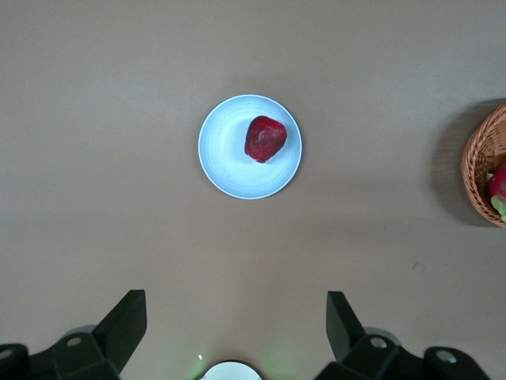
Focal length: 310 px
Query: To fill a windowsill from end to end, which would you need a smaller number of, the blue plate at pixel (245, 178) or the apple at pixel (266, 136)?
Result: the blue plate
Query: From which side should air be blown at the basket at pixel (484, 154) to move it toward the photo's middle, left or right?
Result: right
